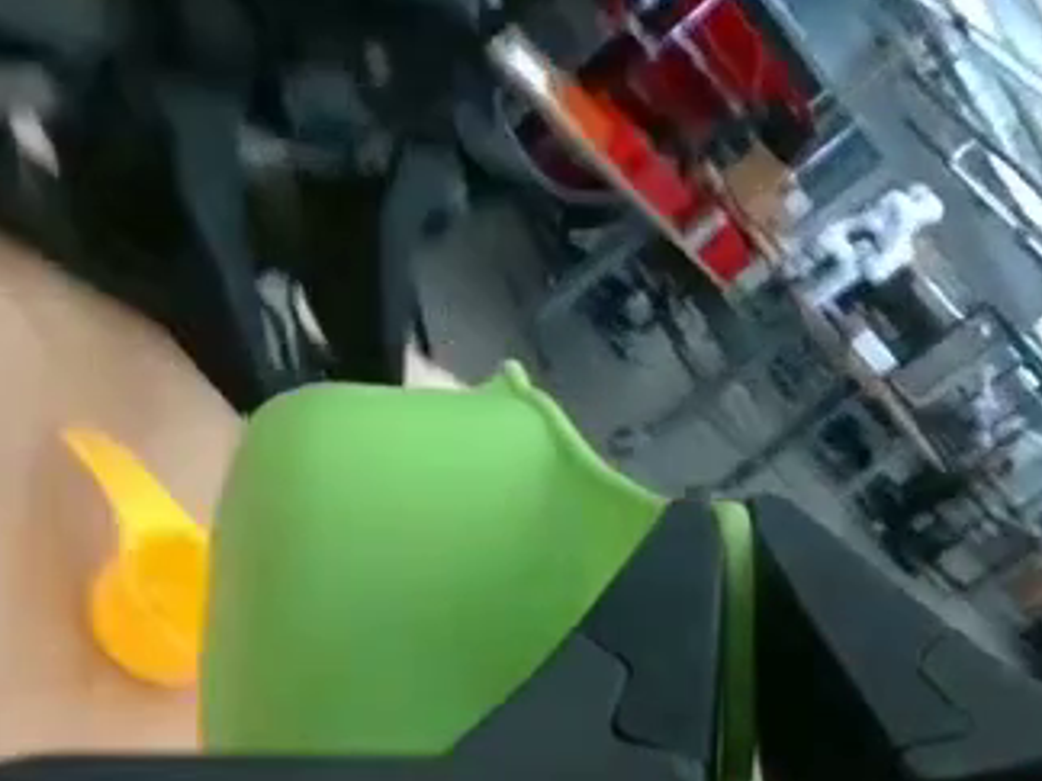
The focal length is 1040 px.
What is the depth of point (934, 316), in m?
5.012
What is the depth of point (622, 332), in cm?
462.5
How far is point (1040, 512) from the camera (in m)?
4.967
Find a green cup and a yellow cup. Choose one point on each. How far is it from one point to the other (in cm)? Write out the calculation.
Green cup: at (422, 580), depth ~ 14.1 cm
Yellow cup: at (146, 576), depth ~ 47.8 cm
Difference in the image plane ~ 20.3 cm
Depth difference = 47.8 - 14.1 = 33.7 cm
Distance = sqrt(difference in the image plane**2 + depth difference**2) = sqrt(20.3**2 + 33.7**2) = 39.3 cm
